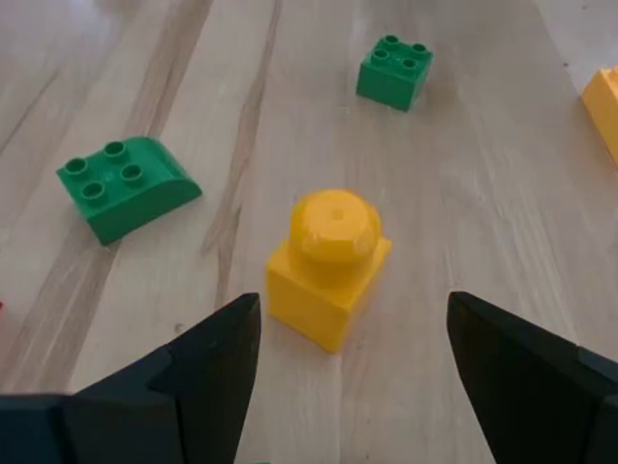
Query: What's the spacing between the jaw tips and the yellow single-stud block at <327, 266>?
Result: 13 mm.
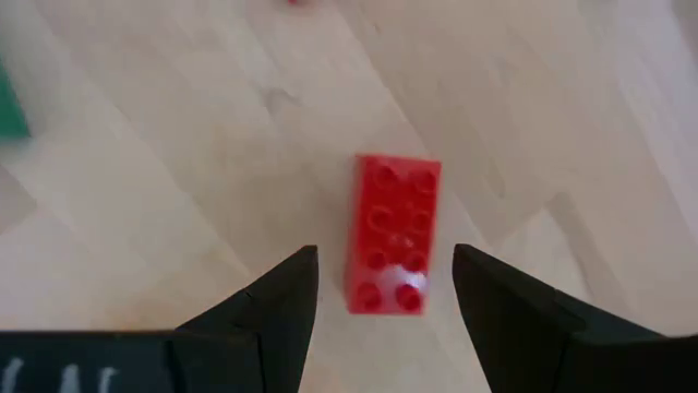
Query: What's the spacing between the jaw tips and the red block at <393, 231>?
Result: 12 mm.
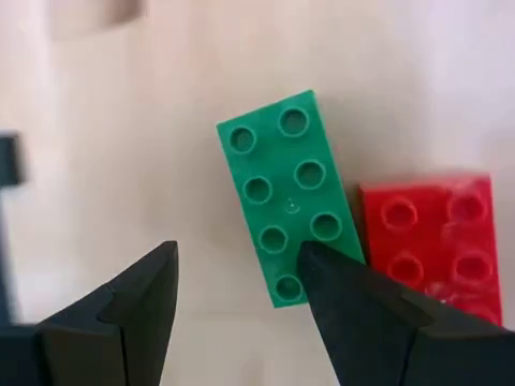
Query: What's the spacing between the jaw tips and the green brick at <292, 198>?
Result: 26 mm.
